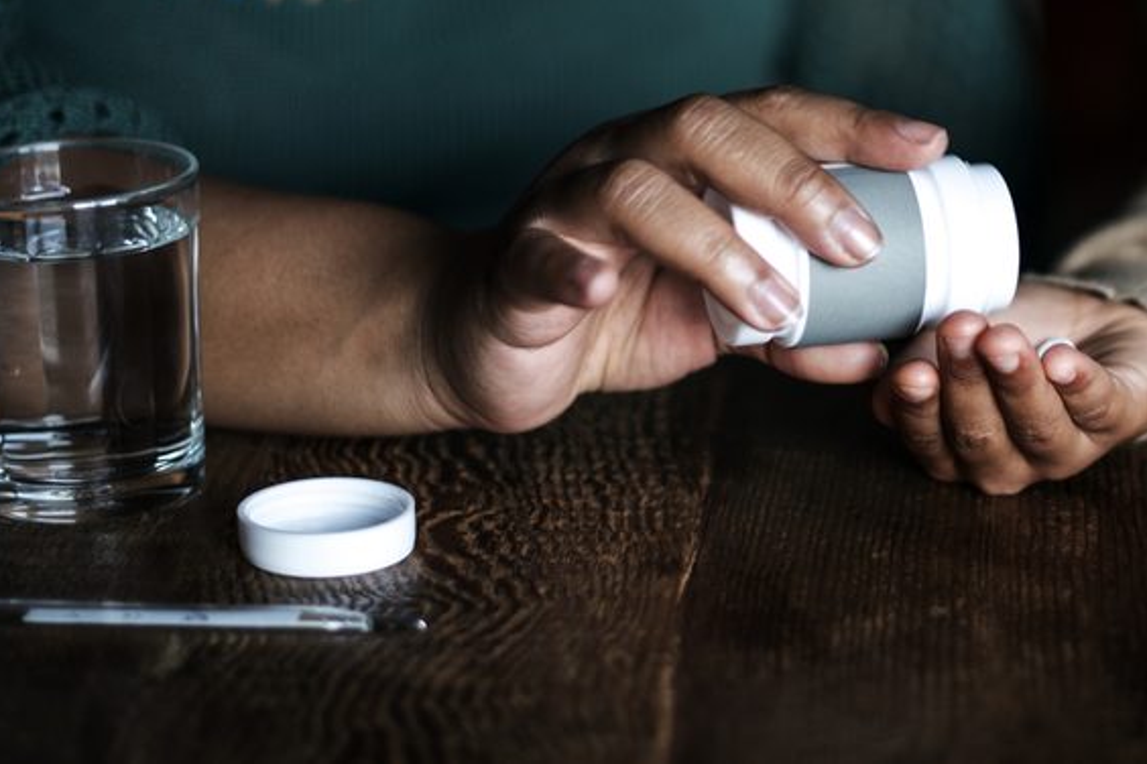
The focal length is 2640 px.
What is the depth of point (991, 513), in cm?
68.7
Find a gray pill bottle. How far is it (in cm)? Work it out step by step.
Location: (912, 259)
Edge pixels: (708, 311), (1013, 222)
Apparent span = sqrt((1013 - 708)^2 + (311 - 222)^2) = 318 px
Actual span: about 8.0 cm
Depth = focal length * actual span / apparent span = 2640 * 8.0 / 318 = 66.4 cm
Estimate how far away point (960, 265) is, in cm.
67.0
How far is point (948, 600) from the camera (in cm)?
63.1
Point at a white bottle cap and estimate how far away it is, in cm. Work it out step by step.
Location: (328, 527)
Edge pixels: (238, 531), (415, 523)
Apparent span = sqrt((415 - 238)^2 + (531 - 523)^2) = 177 px
Actual span: about 4.4 cm
Depth = focal length * actual span / apparent span = 2640 * 4.4 / 177 = 65.6 cm
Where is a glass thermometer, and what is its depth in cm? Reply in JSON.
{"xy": [155, 614], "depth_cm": 61.6}
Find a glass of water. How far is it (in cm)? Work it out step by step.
Location: (76, 326)
Edge pixels: (64, 143), (88, 517)
Apparent span = sqrt((88 - 64)^2 + (517 - 143)^2) = 375 px
Actual span: about 9.6 cm
Depth = focal length * actual span / apparent span = 2640 * 9.6 / 375 = 67.6 cm
